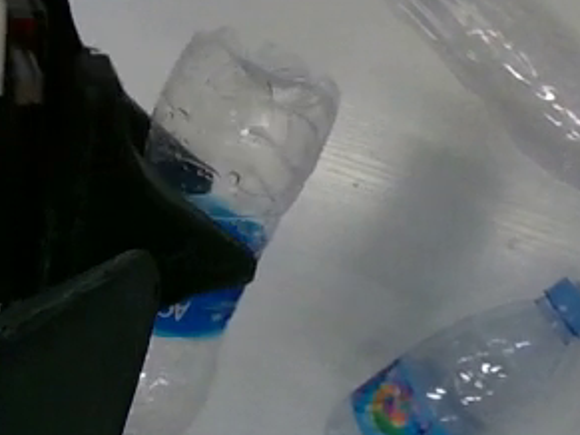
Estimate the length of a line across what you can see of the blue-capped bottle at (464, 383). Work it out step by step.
True size ≈ 6.3 cm
Edges: (433, 337), (495, 430)
Size in pixels = √((495 − 433)² + (430 − 337)²) = 112 px
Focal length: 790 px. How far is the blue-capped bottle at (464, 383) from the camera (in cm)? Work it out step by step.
Distance = focal length × true size / size in pixels = 790 × 6.3 / 112 = 44.4 cm
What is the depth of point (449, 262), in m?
0.477
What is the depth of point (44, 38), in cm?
24.2
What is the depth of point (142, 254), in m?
0.143
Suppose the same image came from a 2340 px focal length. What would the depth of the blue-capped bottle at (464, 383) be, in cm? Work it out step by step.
Distance = focal length × true size / size in pixels = 2340 × 6.3 / 112 = 131.6 cm
